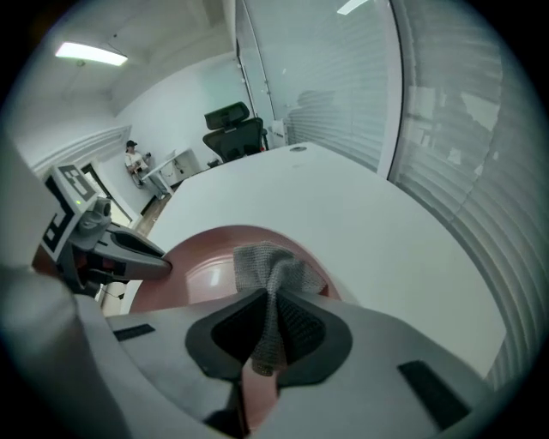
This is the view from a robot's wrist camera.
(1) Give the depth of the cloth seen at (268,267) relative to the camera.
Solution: I'd estimate 4.5 inches.
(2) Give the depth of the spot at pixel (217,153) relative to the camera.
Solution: I'd estimate 41.5 inches.
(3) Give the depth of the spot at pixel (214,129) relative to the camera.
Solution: I'd estimate 31.8 inches.
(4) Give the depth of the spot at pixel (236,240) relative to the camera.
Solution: I'd estimate 6.8 inches.
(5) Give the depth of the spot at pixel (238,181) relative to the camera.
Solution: I'd estimate 14.1 inches.
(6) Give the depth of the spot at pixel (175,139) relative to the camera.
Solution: I'd estimate 79.3 inches.
